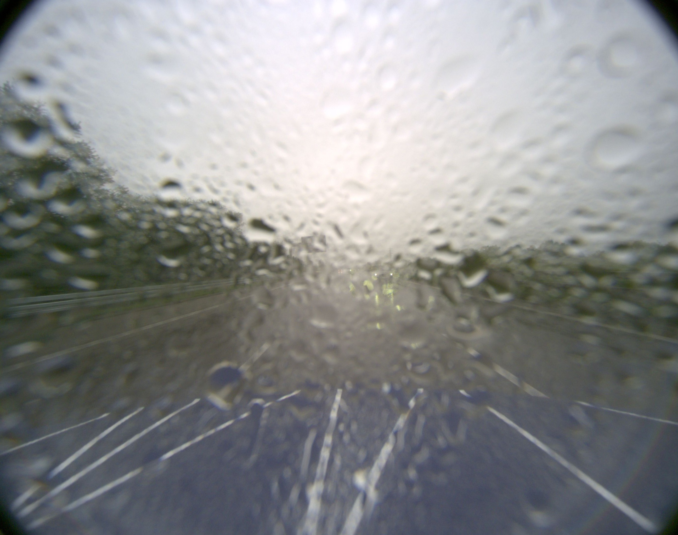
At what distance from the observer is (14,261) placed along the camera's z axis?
1052 centimetres

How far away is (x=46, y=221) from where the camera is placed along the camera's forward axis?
11163mm

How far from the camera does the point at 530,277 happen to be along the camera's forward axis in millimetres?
9646

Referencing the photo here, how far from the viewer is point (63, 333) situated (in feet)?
22.3

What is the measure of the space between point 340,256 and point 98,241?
17654 mm

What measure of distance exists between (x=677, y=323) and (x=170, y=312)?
15.1 metres

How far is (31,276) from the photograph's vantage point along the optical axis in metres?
11.3

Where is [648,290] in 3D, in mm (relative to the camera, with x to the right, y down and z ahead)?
(8451, 553, 6532)

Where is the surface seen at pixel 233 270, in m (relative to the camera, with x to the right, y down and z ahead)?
(-18.07, 0.04, 40.40)

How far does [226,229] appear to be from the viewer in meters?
45.0

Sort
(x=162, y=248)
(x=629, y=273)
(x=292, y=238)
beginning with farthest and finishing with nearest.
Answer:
(x=292, y=238) > (x=162, y=248) > (x=629, y=273)

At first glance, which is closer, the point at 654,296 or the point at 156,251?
the point at 654,296

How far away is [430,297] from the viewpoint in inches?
863

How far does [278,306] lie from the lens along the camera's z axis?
10769 millimetres

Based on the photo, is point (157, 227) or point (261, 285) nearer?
point (261, 285)

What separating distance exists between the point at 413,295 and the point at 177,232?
97.1ft

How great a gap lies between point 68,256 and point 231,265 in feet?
97.0

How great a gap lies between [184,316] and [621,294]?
1354 cm

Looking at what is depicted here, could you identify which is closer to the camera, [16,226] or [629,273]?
[629,273]

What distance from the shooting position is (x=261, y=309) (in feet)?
32.4

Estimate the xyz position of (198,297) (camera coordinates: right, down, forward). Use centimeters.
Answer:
(-837, 160, 1402)

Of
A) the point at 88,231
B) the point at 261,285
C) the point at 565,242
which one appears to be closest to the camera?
the point at 88,231

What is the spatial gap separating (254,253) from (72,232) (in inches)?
1553
